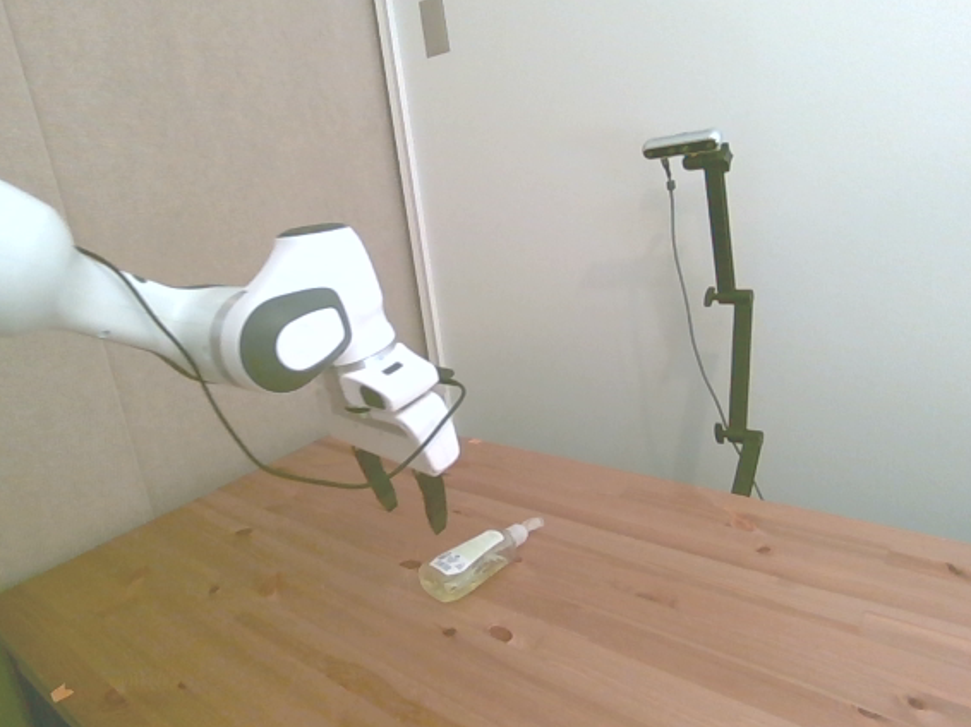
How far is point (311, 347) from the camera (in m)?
0.59
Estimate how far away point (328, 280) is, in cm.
62.2
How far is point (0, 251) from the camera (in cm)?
41.5
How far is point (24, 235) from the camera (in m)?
0.43
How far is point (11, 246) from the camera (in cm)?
41.9
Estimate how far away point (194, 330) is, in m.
0.62
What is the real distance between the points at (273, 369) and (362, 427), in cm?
18.0
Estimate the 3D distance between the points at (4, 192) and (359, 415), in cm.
39.2
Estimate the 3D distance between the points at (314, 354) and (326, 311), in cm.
4.0
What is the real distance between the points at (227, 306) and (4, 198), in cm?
19.9
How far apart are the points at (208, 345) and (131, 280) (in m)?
0.09
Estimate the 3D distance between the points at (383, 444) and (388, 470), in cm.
9.2
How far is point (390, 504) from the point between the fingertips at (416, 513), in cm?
4.0
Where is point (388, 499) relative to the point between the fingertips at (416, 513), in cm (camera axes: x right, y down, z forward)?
-3.4, -1.1, 2.1
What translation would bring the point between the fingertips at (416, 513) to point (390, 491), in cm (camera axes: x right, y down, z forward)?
-3.2, -2.1, 2.2
